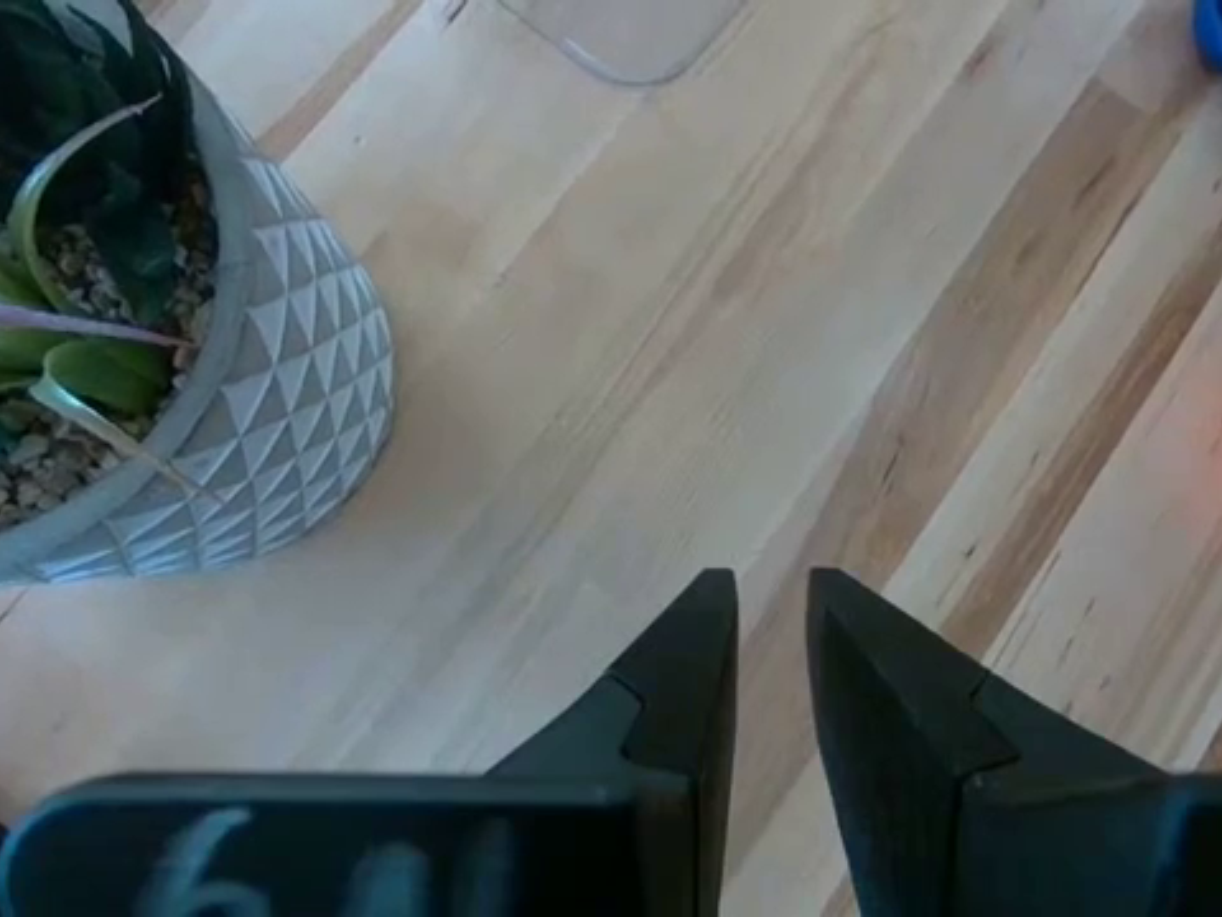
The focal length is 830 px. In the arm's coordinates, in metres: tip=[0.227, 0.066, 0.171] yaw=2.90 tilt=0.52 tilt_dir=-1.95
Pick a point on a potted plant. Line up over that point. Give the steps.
Potted plant: pixel (100, 230)
Where the gripper would land: (693, 605)
Offset right in the image ~ -0.123 m
Offset up in the image ~ 0.072 m
Image right, in the arm's axes = (cos(yaw), sin(yaw)) = (cos(2.90), sin(2.90)) = (-0.971, 0.239)
Image up, in the arm's axes = (-sin(yaw), cos(yaw)) = (-0.239, -0.971)
Move = offset right * image right + offset up * image up = -0.123 * (-0.971, 0.239) + 0.072 * (-0.239, -0.971) = (0.102, -0.099) m
Target = tip + move = (0.227, 0.066) + (0.102, -0.099) = (0.329, -0.033) m
Distance to move = sqrt(0.102**2 + (-0.099)**2) = 0.142 m
Lined up before the move (within 0.02 m)? 0.142 >= 0.02, so no
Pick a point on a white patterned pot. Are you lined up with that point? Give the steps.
White patterned pot: pixel (271, 429)
Where the gripper would land: (693, 605)
Offset right in the image ~ -0.106 m
Offset up in the image ~ 0.042 m
Image right, in the arm's axes = (cos(yaw), sin(yaw)) = (cos(2.90), sin(2.90)) = (-0.971, 0.239)
Image up, in the arm's axes = (-sin(yaw), cos(yaw)) = (-0.239, -0.971)
Move = offset right * image right + offset up * image up = -0.106 * (-0.971, 0.239) + 0.042 * (-0.239, -0.971) = (0.093, -0.066) m
Target = tip + move = (0.227, 0.066) + (0.093, -0.066) = (0.320, 0.000) m
Distance to move = sqrt(0.093**2 + (-0.066)**2) = 0.114 m
Lined up (within 0.02 m)? 0.114 >= 0.02, so no
